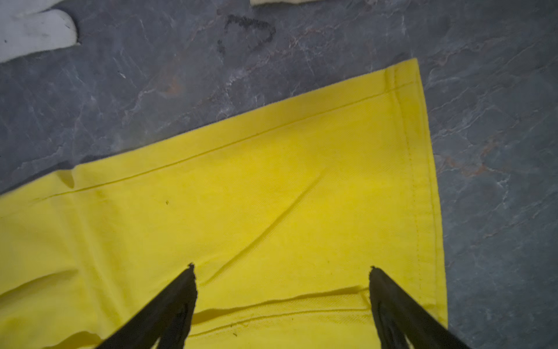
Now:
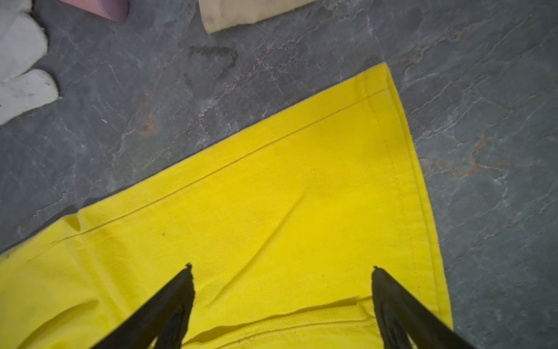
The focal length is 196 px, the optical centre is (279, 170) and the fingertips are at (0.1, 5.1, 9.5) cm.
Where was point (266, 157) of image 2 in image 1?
[289, 134]
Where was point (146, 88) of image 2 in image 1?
[175, 48]
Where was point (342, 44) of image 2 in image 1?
[377, 37]
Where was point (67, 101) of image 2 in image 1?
[85, 48]
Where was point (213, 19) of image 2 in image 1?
out of view
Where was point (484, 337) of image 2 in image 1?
[473, 336]
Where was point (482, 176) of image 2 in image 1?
[487, 178]
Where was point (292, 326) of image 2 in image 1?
[290, 312]
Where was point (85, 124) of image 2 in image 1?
[100, 75]
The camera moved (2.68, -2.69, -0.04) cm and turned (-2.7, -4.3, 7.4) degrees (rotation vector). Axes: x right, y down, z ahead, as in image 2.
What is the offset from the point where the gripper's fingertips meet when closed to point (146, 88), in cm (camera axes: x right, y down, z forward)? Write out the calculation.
In image 1: (175, 48)
Lens distortion: small, but non-square pixels can throw off triangulation
Depth by eye ≈ 16.9 cm
Right of the camera ≈ -11.5 cm
Down from the camera ≈ -6.7 cm
Offset = (right, down, depth) - fingertips = (-11.5, -6.7, 16.9) - (0.1, 5.1, 9.5) = (-11.6, -11.8, 7.4) cm
Would the fingertips close on that exact spot? no
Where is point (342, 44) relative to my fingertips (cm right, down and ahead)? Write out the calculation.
In image 1: (377, 37)
Lens distortion: small
Corrected for the turn = (377, 37) rotated by (2.7, 4.3, -7.4) degrees = (380, 4)
Disparity in y = 4 - 44 = -40 px
Pixels from centre = 4 - 170 = -166 px
Depth = (focal length × move down - pixels from centre × move ahead) / disparity = (196 × (-2.69) - (-166) × (-0.04)) / (-40) = (-527.24 - 6.64) / (-40) = -533.88 / (-40) = 13.3 cm
Right of the camera ≈ 4.3 cm
Down from the camera ≈ -8.0 cm
Offset = (right, down, depth) - fingertips = (4.3, -8.0, 13.3) - (0.1, 5.1, 9.5) = (4.2, -13.1, 3.8) cm
Would the fingertips close on that exact spot? no
